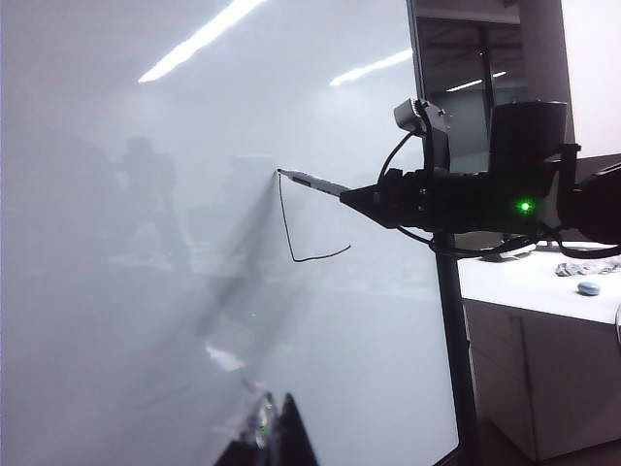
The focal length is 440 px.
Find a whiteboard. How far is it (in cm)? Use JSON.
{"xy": [160, 306], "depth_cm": 45.1}
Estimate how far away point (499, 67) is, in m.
3.719
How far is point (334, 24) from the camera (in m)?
0.588
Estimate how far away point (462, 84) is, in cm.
368.4
